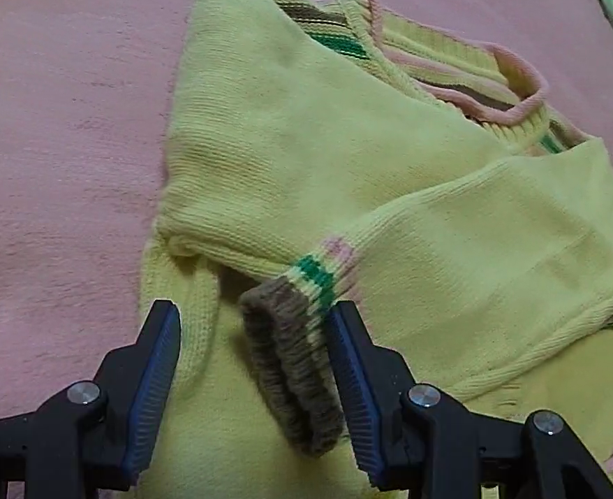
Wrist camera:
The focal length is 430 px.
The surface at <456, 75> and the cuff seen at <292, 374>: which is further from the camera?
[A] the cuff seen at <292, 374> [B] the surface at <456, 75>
B
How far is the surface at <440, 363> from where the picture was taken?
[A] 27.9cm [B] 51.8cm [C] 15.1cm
C
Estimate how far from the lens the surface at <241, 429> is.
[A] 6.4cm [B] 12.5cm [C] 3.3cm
B
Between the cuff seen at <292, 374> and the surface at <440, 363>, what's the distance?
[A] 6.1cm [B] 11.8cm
A
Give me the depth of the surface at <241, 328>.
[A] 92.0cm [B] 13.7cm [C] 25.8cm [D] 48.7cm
B
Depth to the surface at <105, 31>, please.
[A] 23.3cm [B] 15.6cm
B
